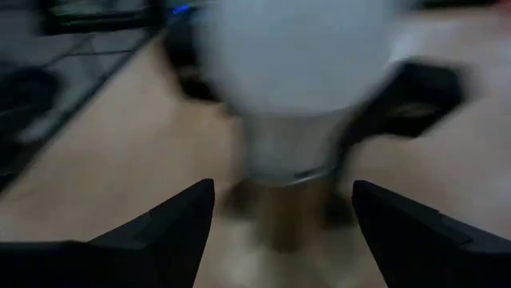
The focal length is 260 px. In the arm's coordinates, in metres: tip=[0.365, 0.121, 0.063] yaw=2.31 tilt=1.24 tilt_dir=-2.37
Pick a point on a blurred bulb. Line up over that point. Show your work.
Blurred bulb: at (295, 72)
Where the gripper would land: (281, 188)
Gap right in the picture ≈ 0.004 m
Gap up in the picture ≈ -0.005 m, ignoring height (the point only appears above the landing spot because of the viewpoint)
Picture right, in the arm's axes = (cos(yaw), sin(yaw)) = (cos(2.31), sin(2.31)) = (-0.674, 0.739)
Picture up, in the arm's axes = (-sin(yaw), cos(yaw)) = (-0.739, -0.674)
Move = gap right × picture right + gap up × picture up = 0.004 × (-0.674, 0.739) + (-0.005) × (-0.739, -0.674) = (0.001, 0.006) m
Goal = tip + move = (0.365, 0.121) + (0.001, 0.006) = (0.366, 0.127) m
Length of the move = √(0.001² + 0.006²) = 0.006 m
Already lined up (within 0.02 m)? 0.006 < 0.02, so yes
